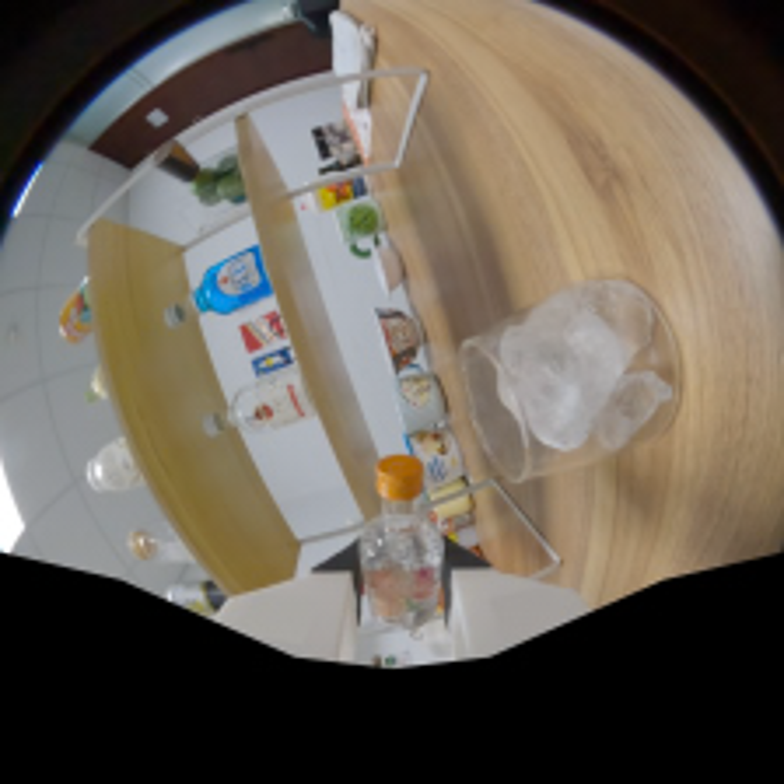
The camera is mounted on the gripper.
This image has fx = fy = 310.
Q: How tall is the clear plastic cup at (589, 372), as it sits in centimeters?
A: 7.8 centimeters.
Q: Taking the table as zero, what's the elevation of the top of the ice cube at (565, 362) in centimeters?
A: 7.4 centimeters.
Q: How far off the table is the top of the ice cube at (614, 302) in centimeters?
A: 3.1 centimeters.
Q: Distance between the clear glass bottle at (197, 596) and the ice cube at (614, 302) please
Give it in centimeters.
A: 44.0 centimeters.
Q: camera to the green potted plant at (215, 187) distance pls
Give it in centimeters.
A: 14.6 centimeters.
